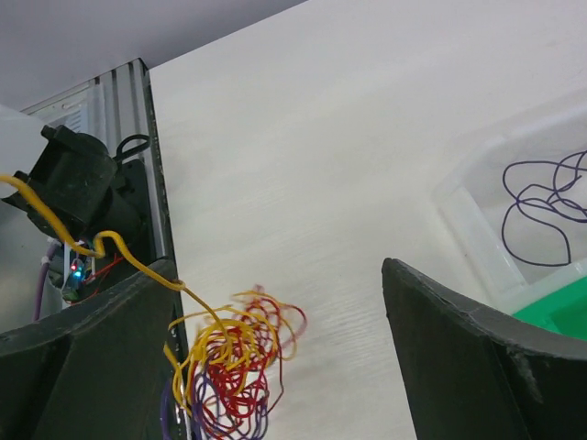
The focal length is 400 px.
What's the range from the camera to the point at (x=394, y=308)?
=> 13.1 cm
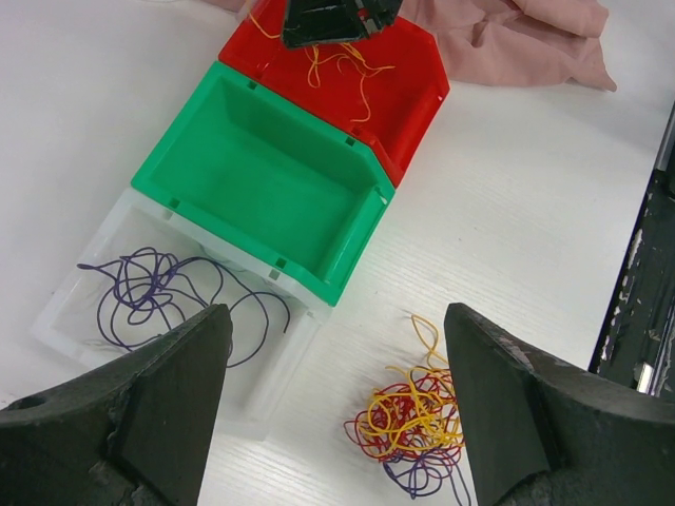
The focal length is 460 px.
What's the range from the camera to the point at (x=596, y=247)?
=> 47.1 cm
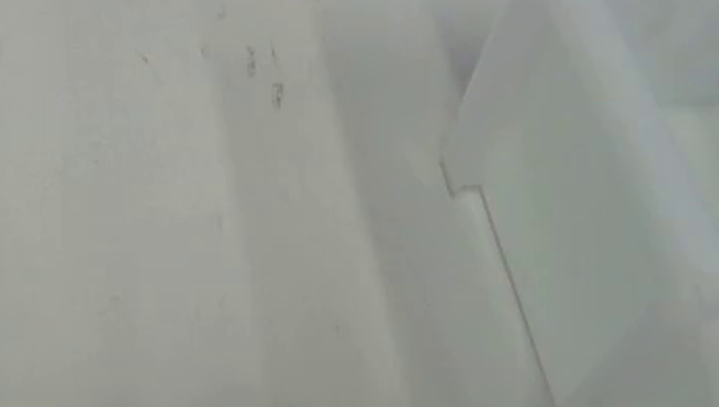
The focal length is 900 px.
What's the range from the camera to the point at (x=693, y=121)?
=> 30.9 cm
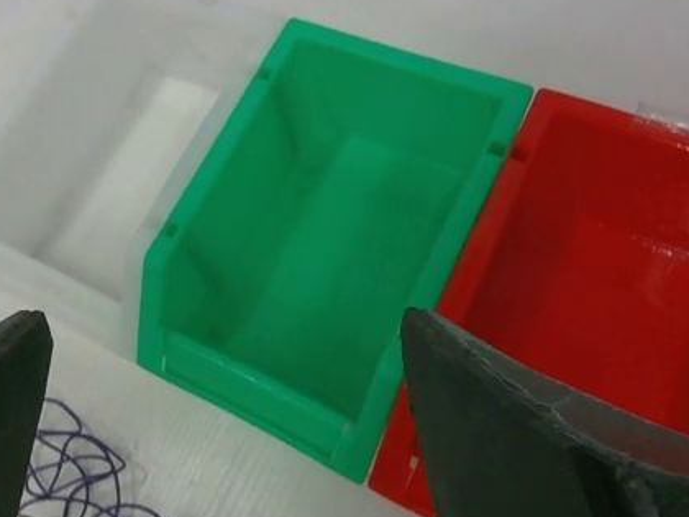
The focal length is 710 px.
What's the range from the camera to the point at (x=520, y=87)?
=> 31.9 cm
